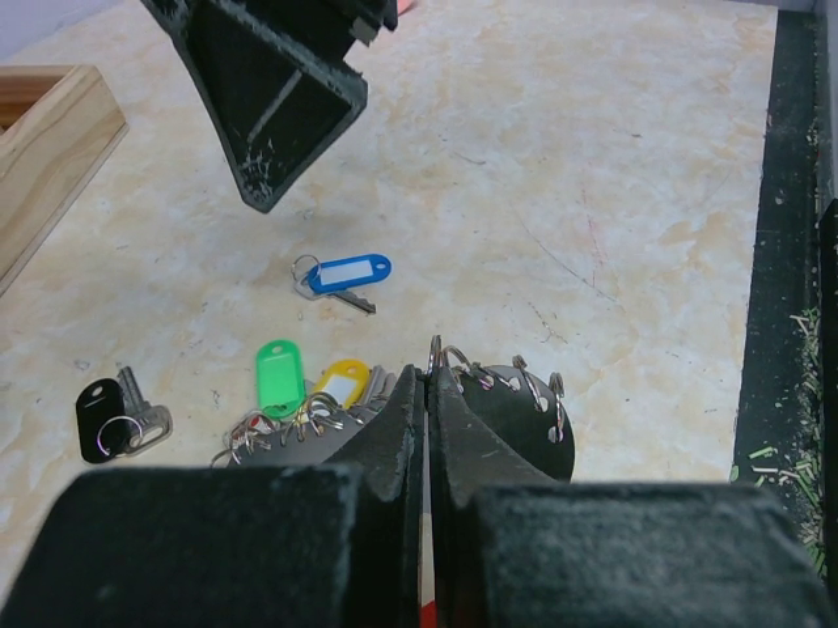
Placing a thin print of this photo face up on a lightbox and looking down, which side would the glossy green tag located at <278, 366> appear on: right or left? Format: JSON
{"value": "left"}

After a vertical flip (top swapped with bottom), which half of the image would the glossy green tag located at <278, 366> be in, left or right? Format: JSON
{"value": "left"}

